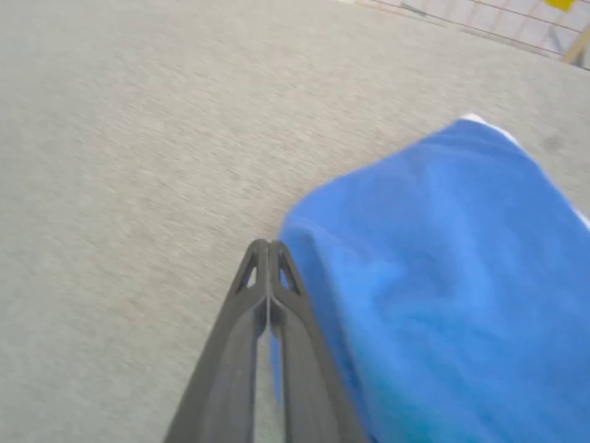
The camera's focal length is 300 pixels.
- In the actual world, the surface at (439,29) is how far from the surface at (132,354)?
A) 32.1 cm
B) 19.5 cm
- A
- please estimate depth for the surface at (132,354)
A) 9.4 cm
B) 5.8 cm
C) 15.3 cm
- C
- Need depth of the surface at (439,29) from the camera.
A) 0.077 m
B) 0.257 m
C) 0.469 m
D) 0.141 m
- B
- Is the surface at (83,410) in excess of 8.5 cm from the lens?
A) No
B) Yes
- B
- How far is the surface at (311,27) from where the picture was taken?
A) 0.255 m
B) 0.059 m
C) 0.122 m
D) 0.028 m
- A
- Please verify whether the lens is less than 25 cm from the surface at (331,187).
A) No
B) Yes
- B
